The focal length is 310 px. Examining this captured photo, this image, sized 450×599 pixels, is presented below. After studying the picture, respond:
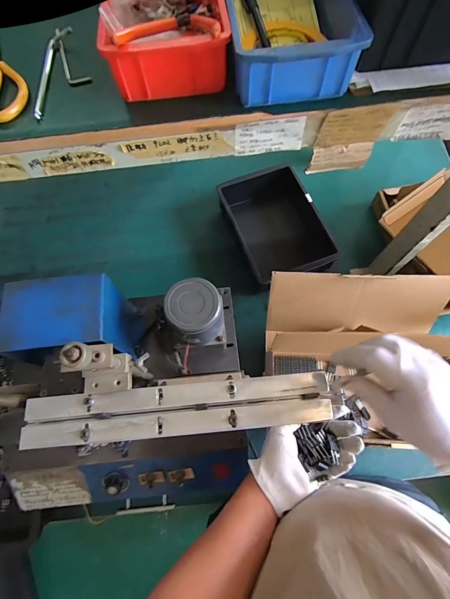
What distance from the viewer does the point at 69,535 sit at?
1.122 metres

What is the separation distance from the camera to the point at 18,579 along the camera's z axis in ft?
3.464

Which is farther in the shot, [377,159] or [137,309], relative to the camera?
[377,159]

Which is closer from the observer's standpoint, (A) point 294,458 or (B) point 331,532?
(B) point 331,532

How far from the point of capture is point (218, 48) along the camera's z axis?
32.0 centimetres

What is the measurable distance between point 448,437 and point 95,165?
1.544ft

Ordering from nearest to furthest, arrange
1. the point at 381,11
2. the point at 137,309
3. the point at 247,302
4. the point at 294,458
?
the point at 381,11 → the point at 294,458 → the point at 137,309 → the point at 247,302

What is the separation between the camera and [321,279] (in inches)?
21.59

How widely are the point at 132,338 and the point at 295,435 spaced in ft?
0.940

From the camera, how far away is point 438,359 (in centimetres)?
28.5

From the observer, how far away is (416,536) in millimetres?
295

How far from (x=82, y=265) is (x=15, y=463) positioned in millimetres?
448

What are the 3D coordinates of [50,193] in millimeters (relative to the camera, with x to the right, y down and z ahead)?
(-512, -313, 911)

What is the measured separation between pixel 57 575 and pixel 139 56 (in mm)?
1561

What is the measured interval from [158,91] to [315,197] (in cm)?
50.7

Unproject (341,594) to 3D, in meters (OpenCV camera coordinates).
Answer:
(0.091, 0.233, 0.243)

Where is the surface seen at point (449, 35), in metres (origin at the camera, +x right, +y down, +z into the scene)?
(0.235, -0.277, 0.325)

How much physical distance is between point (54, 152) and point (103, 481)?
469mm

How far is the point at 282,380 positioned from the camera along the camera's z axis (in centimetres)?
37.2

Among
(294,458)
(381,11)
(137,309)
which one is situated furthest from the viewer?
(137,309)

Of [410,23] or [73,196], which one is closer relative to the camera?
[410,23]

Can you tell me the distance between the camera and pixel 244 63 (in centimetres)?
30.6

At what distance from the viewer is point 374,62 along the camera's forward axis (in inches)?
13.48
